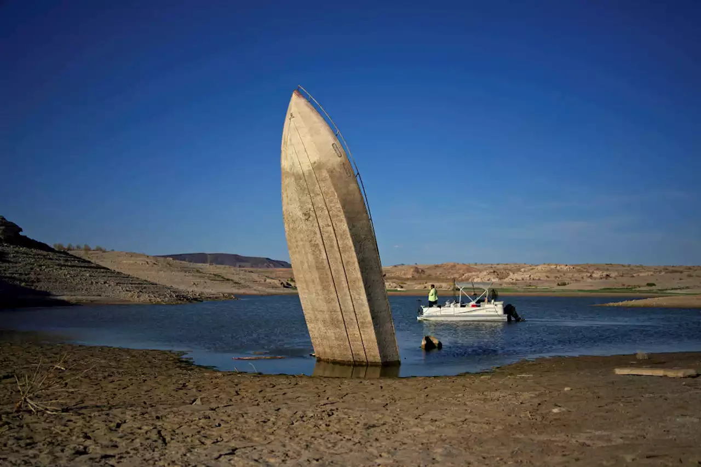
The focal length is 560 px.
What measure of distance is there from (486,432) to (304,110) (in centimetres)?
926

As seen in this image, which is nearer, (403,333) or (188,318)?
(403,333)

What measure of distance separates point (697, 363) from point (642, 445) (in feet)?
29.5

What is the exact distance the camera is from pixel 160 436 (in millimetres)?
6832

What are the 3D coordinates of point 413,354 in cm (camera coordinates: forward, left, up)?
(1709, -194, -372)

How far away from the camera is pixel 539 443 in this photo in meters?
6.43

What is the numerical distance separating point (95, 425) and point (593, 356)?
13.6 metres

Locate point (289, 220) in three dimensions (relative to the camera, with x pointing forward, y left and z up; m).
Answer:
(14.36, 1.56, 0.32)

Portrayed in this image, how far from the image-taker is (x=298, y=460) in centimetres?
603

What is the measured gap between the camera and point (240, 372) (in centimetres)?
1314

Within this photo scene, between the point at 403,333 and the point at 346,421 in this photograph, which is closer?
the point at 346,421

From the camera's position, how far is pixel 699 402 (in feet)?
26.8

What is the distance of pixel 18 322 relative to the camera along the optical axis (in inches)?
992

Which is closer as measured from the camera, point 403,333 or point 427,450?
point 427,450

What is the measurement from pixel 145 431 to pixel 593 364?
443 inches

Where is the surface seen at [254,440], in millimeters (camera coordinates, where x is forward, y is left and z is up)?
(6770, 1169, -2518)

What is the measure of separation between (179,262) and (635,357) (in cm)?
7173

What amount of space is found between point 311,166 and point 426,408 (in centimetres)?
701

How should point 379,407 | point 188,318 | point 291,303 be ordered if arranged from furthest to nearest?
point 291,303
point 188,318
point 379,407

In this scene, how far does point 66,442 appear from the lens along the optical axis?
21.3 ft

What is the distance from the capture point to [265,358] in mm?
15945

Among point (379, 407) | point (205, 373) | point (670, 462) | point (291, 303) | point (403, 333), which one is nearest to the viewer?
point (670, 462)

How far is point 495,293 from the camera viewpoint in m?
36.5
